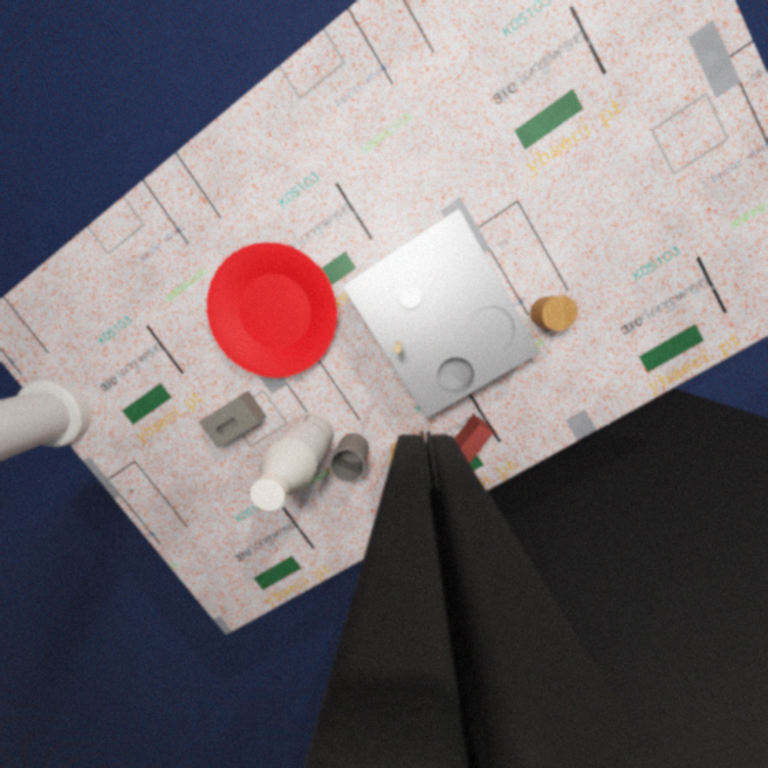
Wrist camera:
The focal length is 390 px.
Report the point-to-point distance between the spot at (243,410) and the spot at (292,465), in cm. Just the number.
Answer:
14
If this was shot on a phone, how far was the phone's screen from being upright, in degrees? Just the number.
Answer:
78
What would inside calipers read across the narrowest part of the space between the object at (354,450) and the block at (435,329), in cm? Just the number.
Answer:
9
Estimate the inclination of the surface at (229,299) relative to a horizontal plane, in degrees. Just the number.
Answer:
23
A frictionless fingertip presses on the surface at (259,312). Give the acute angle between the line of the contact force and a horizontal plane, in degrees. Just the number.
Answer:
90
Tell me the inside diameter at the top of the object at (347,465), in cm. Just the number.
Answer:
4
